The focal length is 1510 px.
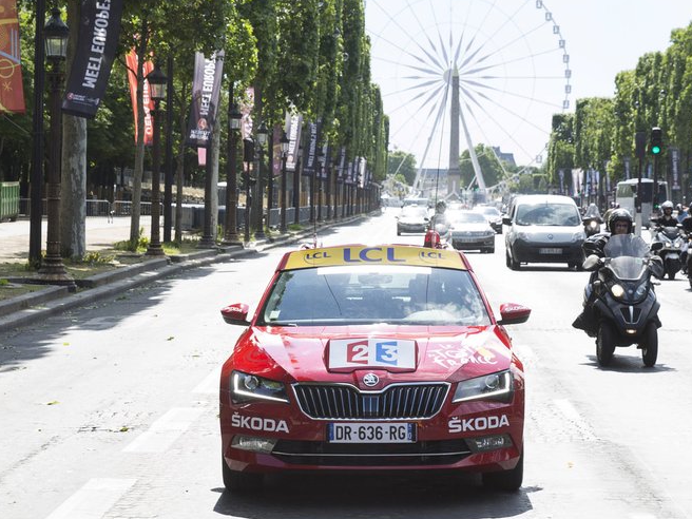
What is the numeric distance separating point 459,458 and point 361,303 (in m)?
1.64

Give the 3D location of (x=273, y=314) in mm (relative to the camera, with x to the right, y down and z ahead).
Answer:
(-429, 329, 9031)

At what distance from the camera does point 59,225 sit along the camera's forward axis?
93.0ft

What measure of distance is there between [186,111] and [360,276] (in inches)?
2214

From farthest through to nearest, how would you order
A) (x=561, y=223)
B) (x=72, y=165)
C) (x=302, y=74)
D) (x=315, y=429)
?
(x=302, y=74) → (x=561, y=223) → (x=72, y=165) → (x=315, y=429)

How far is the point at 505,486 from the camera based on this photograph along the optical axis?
814 centimetres

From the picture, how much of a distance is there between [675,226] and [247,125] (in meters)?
32.6

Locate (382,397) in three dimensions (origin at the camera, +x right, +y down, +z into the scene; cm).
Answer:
(19, 70, 771)

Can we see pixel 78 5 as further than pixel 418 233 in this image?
No

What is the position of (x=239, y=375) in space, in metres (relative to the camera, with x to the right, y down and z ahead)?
(-0.56, 0.61, 8.03)

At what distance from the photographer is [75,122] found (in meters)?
31.8

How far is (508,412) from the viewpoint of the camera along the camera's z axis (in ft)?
25.8

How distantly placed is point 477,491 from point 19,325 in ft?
40.4

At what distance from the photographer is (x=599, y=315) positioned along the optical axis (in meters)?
14.9

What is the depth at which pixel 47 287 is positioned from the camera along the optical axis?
24.0 m

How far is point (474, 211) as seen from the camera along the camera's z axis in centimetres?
5647

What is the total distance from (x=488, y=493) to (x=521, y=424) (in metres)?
0.48

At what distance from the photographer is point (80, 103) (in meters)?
28.2

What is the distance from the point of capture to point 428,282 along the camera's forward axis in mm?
9357

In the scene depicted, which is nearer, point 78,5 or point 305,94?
point 78,5

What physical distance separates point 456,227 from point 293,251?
135 feet

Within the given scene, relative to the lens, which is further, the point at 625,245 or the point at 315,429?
the point at 625,245

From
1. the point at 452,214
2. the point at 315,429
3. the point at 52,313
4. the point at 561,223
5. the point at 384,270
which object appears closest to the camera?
the point at 315,429
